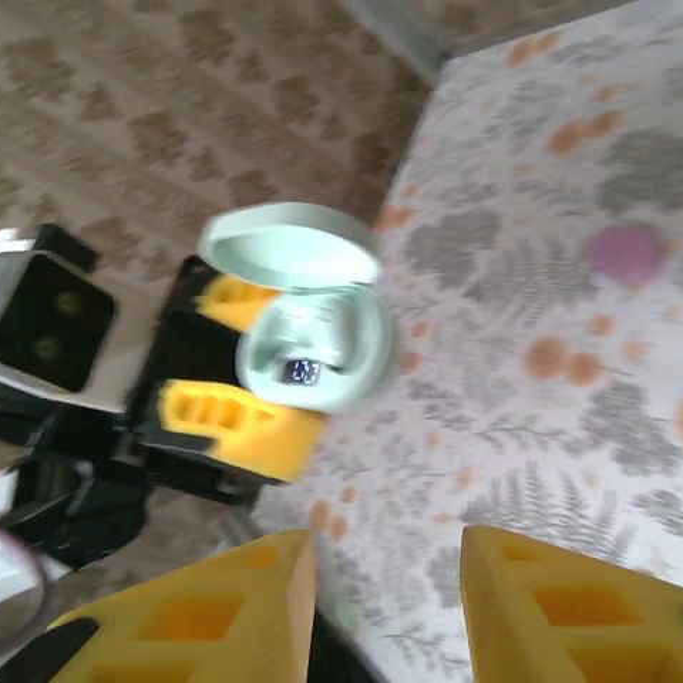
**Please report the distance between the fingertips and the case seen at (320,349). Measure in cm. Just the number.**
9.0

